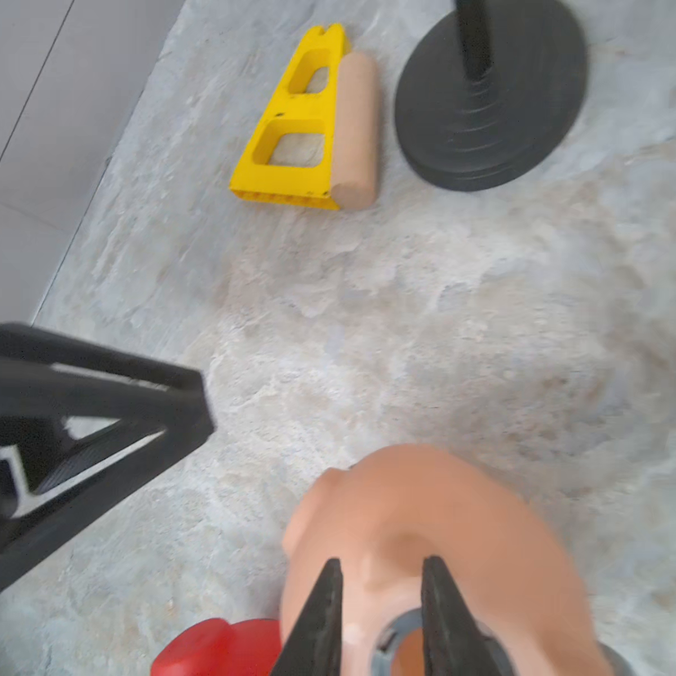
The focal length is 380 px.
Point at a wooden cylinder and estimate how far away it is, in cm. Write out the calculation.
Position in the image: (355, 151)
Edge pixels: (335, 129), (378, 131)
Size in the image = √((378 - 335)² + (131 - 129)²) = 43 px
Physical size ≈ 2.8 cm
Depth = focal length × physical size / size in the image = 380 × 2.8 / 43 = 24.7 cm
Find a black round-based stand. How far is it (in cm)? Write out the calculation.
Position in the image: (490, 90)
Edge pixels: (396, 95), (583, 95)
Size in the image = 583 - 396 = 187 px
Physical size ≈ 11.3 cm
Depth = focal length × physical size / size in the image = 380 × 11.3 / 187 = 23.0 cm
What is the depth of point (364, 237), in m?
0.263
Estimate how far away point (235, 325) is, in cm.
29.6
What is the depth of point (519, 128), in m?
0.217
